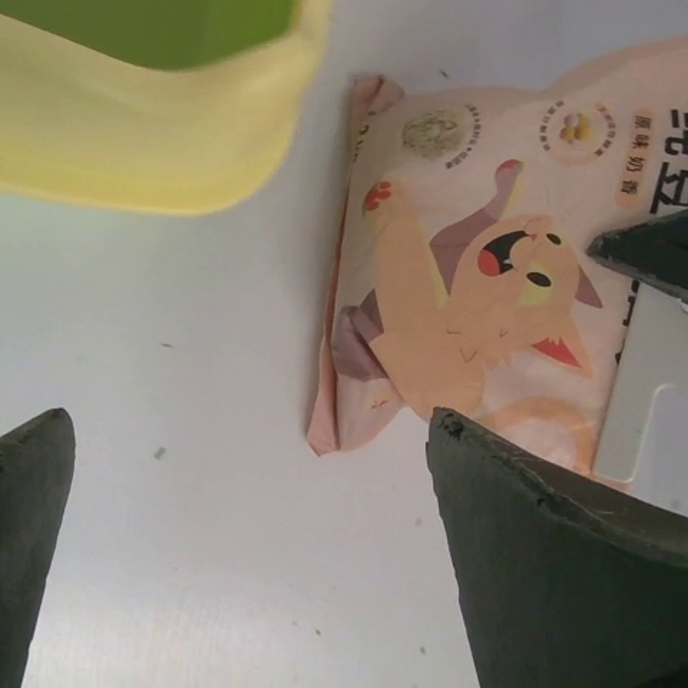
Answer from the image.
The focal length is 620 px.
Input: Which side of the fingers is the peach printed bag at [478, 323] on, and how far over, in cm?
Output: 12.9 right
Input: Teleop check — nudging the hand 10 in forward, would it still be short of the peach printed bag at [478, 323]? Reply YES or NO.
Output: NO.
